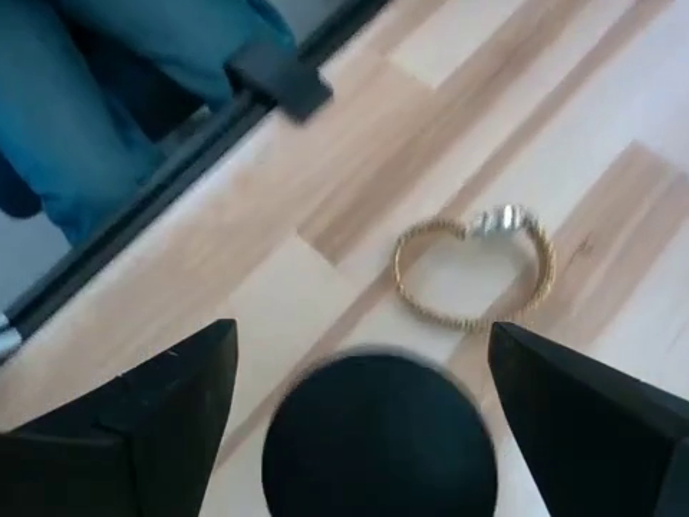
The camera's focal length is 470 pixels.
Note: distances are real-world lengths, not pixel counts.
<question>Pixel (208, 148) to pixel (292, 356), how far?</question>
<answer>Somewhere around 11.5 centimeters.</answer>
<question>Is pixel (190, 295) nearer to the camera than pixel (373, 385), or the other way round?</question>
<answer>The closer one is pixel (373, 385).</answer>
<question>So is pixel (208, 148) further from the camera than 14 centimeters, would you say? (Y/N)</question>
<answer>Y.</answer>
<question>What depth would a depth sensor at the camera report for pixel (451, 308)?</question>
<answer>It's about 20.1 centimeters away.</answer>
<question>Pick the farther one: pixel (194, 181) or pixel (292, 356).</question>
<answer>It would be pixel (194, 181).</answer>
<question>From the camera, how far is pixel (574, 221)?</question>
<answer>I'd estimate 21.1 centimeters.</answer>
